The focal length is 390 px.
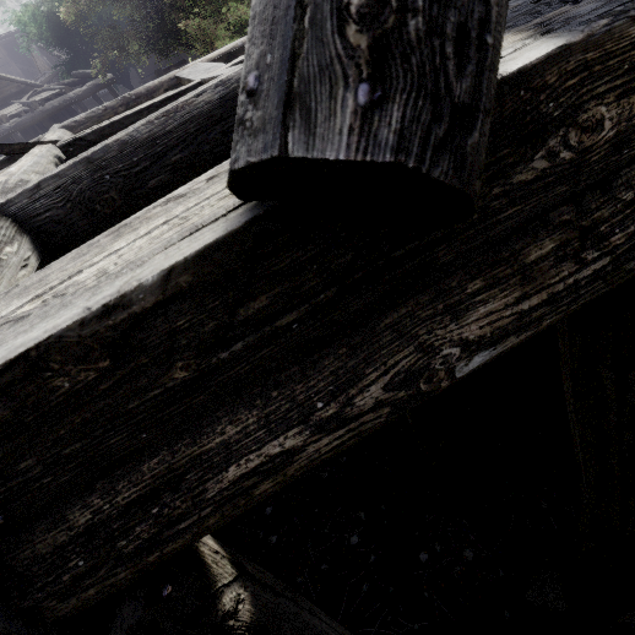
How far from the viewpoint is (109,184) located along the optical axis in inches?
80.7

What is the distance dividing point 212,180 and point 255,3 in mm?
465

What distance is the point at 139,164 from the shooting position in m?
2.05

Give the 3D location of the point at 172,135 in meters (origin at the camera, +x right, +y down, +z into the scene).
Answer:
(-0.77, -0.97, 2.04)

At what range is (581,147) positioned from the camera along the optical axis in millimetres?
956

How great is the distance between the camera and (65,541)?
947mm

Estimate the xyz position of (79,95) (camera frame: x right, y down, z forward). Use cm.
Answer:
(-1354, -1265, 2171)

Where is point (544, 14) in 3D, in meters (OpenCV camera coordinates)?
(0.58, -0.78, 1.00)

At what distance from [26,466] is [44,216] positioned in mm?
1665

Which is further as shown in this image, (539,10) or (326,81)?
(539,10)

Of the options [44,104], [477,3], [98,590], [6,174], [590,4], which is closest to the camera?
[477,3]

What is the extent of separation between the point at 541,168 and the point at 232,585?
1.79m

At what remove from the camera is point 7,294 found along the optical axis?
40.6 inches

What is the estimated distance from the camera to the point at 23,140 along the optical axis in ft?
64.6

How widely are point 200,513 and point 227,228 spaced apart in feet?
2.39

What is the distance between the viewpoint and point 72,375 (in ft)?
2.49

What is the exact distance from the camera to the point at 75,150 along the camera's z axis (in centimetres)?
379

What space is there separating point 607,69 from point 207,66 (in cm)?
505

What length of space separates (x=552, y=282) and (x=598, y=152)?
0.34 meters

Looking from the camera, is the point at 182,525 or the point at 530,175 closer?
the point at 530,175

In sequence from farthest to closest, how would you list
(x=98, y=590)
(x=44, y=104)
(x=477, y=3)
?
(x=44, y=104), (x=98, y=590), (x=477, y=3)

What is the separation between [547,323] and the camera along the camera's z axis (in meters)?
1.13

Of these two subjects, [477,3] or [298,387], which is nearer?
[477,3]
